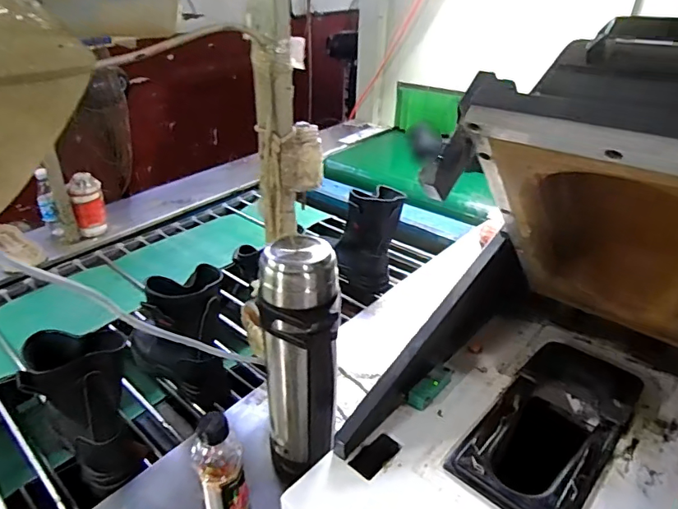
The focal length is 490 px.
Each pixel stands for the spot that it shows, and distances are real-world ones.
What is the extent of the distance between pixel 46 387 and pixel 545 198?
0.709 metres

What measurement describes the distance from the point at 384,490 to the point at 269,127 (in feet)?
1.634

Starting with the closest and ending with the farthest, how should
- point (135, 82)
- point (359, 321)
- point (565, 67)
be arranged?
point (565, 67)
point (359, 321)
point (135, 82)

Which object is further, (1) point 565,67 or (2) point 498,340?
(2) point 498,340

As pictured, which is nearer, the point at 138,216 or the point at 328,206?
the point at 138,216

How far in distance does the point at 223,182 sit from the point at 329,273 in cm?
136.7

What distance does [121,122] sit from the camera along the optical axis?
4.728 ft

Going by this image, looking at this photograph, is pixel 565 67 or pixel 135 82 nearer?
pixel 565 67

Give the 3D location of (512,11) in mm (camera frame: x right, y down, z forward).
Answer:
(657, -933, 1950)

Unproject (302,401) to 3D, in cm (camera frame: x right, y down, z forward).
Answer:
(-5.3, 21.0, 69.0)

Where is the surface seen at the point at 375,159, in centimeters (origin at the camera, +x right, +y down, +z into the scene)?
(15.1, -41.7, 215.8)

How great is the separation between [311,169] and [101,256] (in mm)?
914

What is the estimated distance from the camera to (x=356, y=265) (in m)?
1.247

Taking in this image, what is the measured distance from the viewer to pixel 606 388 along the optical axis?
76.7cm

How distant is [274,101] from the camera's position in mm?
654

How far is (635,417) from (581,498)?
18.9 centimetres

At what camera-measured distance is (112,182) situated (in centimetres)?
149.9

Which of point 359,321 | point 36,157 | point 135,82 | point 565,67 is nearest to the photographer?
point 36,157

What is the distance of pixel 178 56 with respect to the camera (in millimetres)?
2621

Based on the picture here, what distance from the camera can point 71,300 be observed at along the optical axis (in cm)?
112.9

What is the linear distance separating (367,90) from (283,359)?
6.103 feet

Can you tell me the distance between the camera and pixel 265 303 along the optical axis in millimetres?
636

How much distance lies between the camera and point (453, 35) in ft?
6.786
